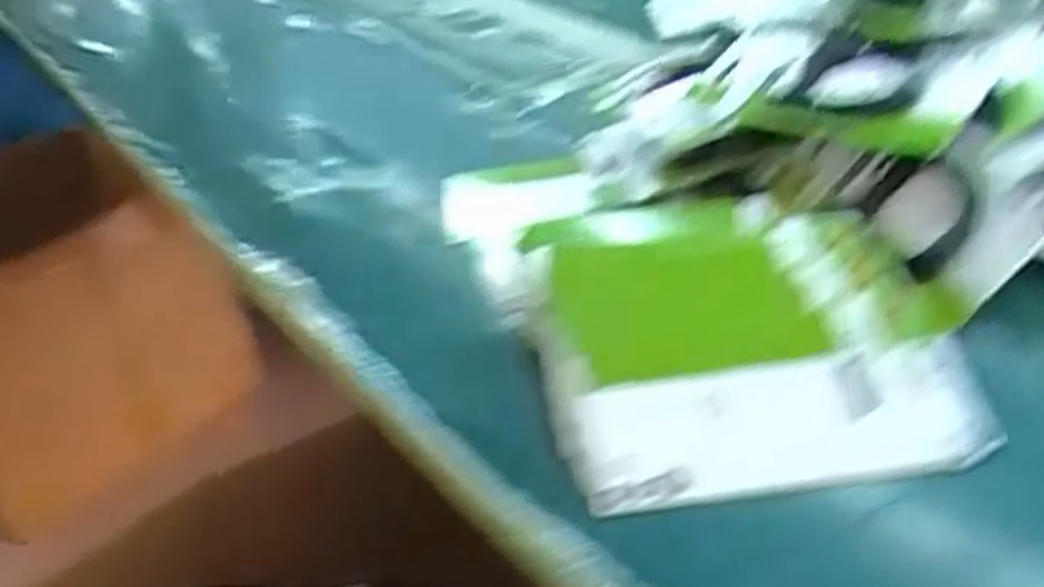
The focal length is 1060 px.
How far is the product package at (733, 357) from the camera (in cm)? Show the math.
Edges: (542, 372), (958, 318)
Physical span ≈ 22.5 cm
Apparent span = √((958 − 542)² + (372 − 318)²) = 419 px
Distance from the camera = focal length × physical span / apparent span = 1060 × 22.5 / 419 = 56.9 cm
